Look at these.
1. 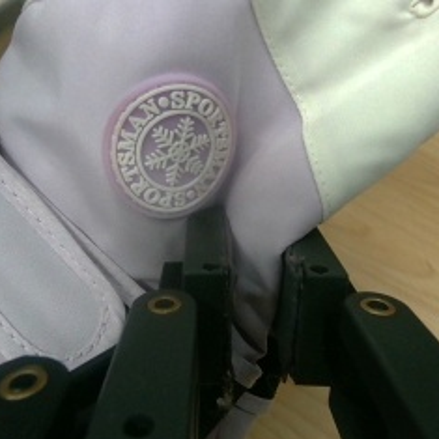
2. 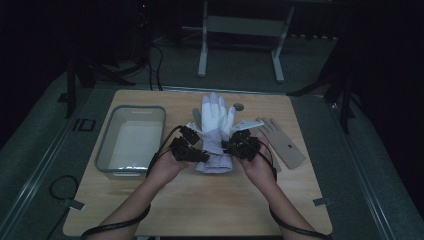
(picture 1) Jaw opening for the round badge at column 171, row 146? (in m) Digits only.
0.025

